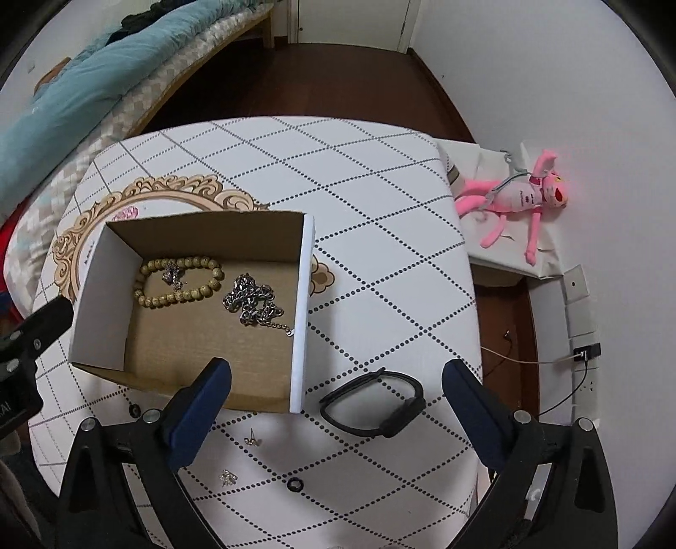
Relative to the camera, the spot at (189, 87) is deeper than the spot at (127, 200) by 80.4 cm.
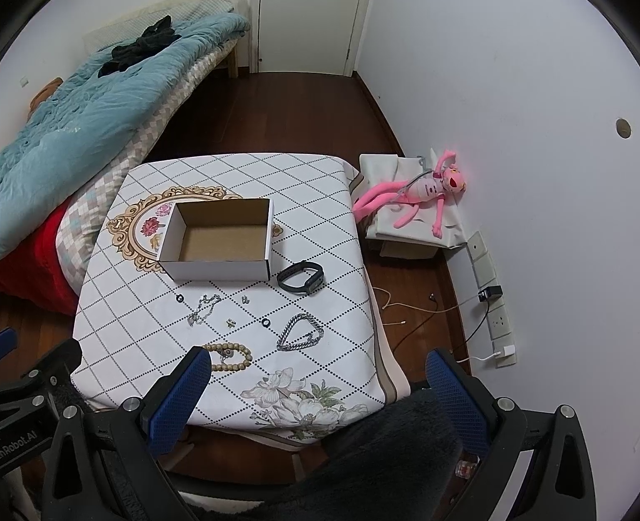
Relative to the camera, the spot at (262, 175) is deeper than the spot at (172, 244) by 15.3 cm.
